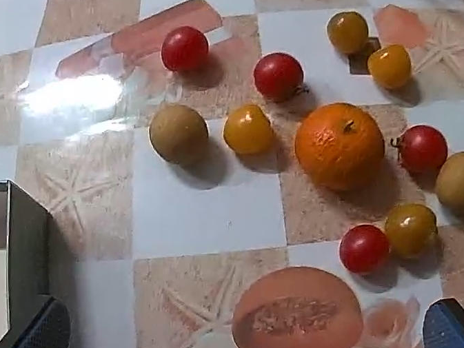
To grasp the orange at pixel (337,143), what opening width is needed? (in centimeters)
3.5 cm
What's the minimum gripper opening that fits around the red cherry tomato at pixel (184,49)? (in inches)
0.9 in
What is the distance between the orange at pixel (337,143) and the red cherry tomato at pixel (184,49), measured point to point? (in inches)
3.4 in
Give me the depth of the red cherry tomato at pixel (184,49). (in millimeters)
195 mm
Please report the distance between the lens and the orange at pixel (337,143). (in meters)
0.161 m
